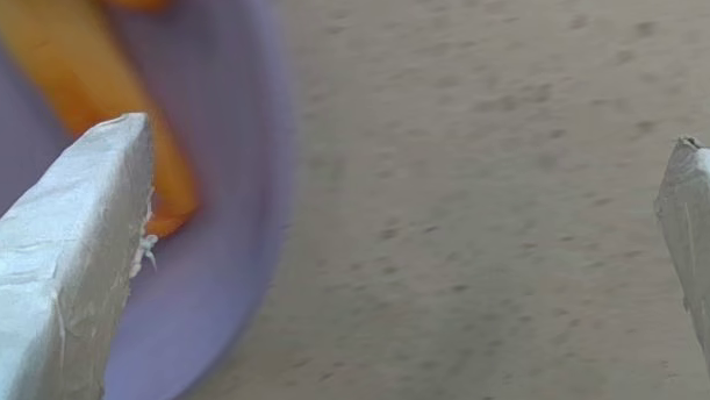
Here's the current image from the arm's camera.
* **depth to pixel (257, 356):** 7.8 inches
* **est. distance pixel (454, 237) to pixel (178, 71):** 2.8 inches
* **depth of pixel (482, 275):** 7.1 inches
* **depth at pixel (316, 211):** 6.6 inches
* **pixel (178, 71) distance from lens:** 5.8 inches
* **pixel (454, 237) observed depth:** 6.8 inches
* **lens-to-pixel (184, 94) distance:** 5.9 inches
